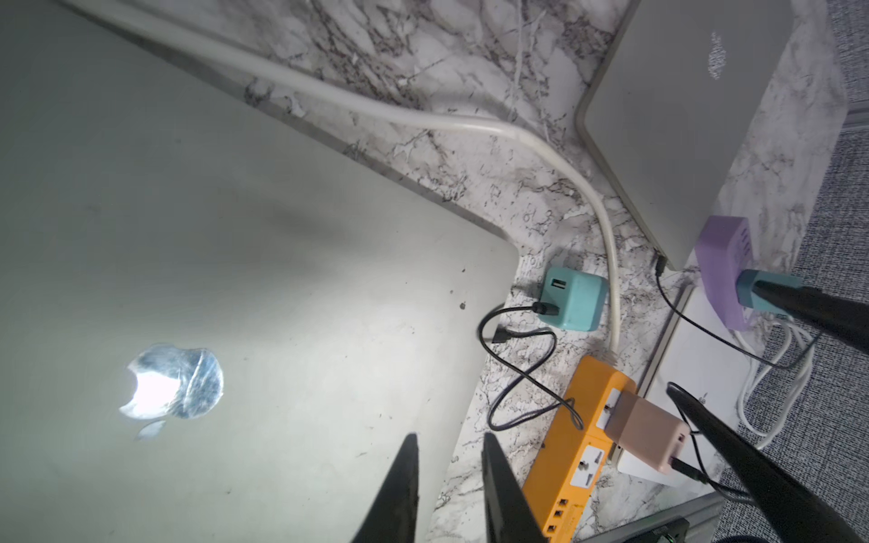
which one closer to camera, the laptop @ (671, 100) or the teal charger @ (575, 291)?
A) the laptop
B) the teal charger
B
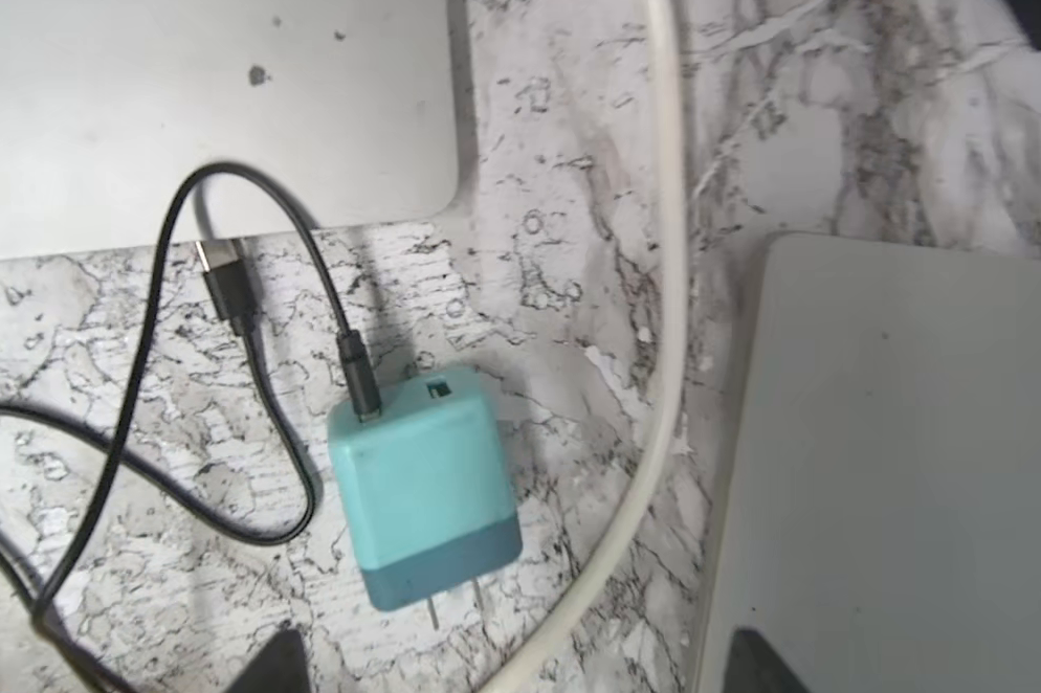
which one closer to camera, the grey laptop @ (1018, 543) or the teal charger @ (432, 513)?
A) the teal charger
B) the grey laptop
A
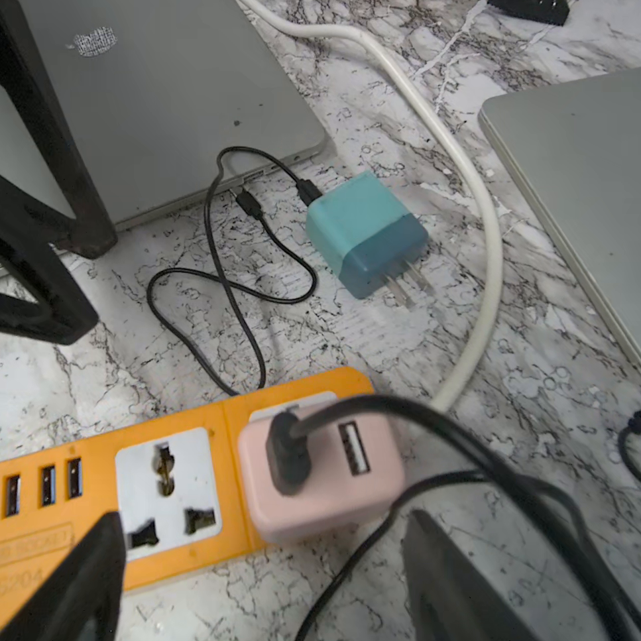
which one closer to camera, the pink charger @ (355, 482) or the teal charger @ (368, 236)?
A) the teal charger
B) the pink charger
B
